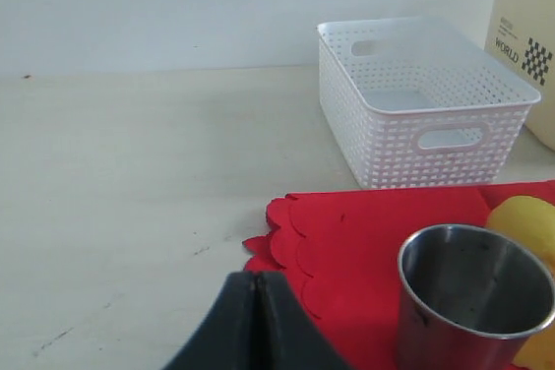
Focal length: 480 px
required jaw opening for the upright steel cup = 9.8 cm
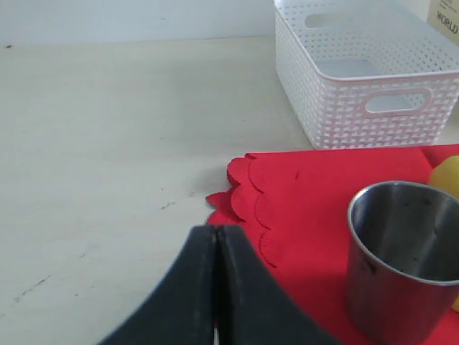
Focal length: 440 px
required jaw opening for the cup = 9.9 cm
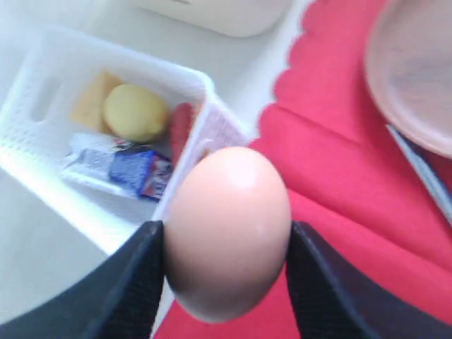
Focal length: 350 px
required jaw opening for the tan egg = 3.9 cm
